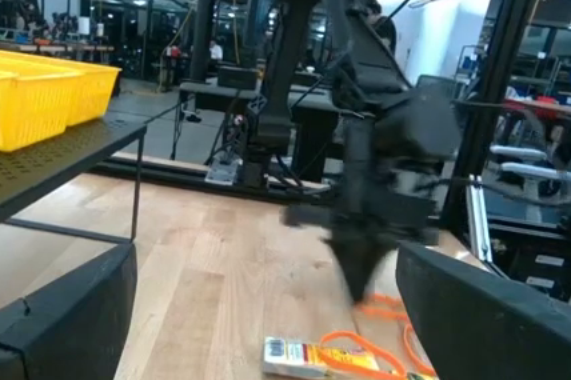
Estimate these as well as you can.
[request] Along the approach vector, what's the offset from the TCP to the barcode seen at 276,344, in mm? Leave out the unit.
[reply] 198
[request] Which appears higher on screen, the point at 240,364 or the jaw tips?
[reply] the jaw tips
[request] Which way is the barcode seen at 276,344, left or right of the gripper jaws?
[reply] right
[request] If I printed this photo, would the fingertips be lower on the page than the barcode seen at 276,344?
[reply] no
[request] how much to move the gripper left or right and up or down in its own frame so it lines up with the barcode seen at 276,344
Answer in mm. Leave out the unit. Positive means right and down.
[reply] (29, 196)
